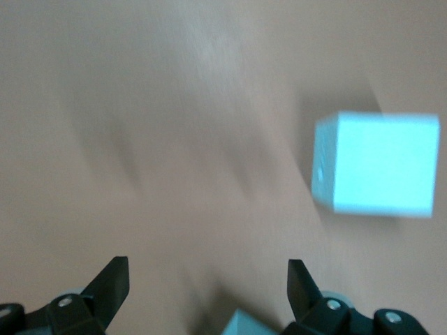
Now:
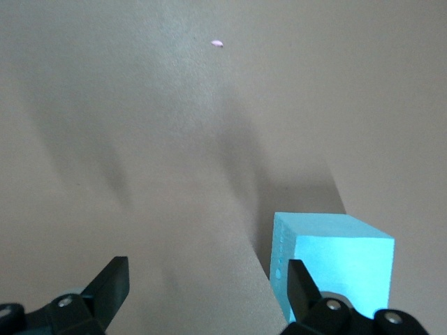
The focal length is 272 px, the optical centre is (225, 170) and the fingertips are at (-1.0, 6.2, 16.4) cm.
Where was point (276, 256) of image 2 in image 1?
[317, 162]
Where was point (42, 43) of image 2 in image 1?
out of view
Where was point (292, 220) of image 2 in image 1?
[333, 120]
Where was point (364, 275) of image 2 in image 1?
[407, 161]
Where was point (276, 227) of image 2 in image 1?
[317, 135]
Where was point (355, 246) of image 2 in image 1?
[398, 130]
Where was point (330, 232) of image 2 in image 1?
[371, 122]
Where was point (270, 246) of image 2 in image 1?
[311, 157]
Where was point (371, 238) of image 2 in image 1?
[415, 123]
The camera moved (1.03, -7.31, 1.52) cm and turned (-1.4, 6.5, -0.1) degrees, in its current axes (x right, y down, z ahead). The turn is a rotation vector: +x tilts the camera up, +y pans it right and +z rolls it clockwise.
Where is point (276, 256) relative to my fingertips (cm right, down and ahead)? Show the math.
Same point in image 1: (317, 162)
Lens distortion: small
With the camera's turn undone = (317, 162) rotated by (1.4, -6.5, 0.1) degrees = (284, 156)
Parallax in y = 156 − 256 = -100 px
Pixels from centre = 156 − 170 = -14 px
Depth = (focal length × move down − pixels from centre × move ahead) ÷ parallax = (272 × (-7.31) − (-14) × 1.52) ÷ (-100) = (-1988.32 − (-21.28)) ÷ (-100) = -1967.04 ÷ (-100) = 19.7 cm
Right of the camera = (x − centre x) × depth ÷ focal length = (276 − 225) × 19.7 ÷ 272 = 3.7 cm
Down from the camera = (y − centre y) × depth ÷ focal length = (256 − 170) × 19.7 ÷ 272 = 6.2 cm
Offset = (right, down, depth) − fingertips = (3.7, 6.2, 19.7) − (-1.0, 6.2, 16.4) = (4.7, 0.0, 3.3) cm
Would the fingertips close on that exact spot? no
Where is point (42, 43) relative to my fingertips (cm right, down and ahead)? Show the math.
Same point in image 1: out of view, so can't triangulate
Depth by eye ≈ 20.2 cm
Right of the camera ≈ -13.8 cm
Down from the camera ≈ -9.6 cm
Offset = (right, down, depth) − fingertips = (-13.8, -9.6, 20.2) − (-1.0, 6.2, 16.4) = (-12.8, -15.8, 3.8) cm
Would the fingertips close on that exact spot? no
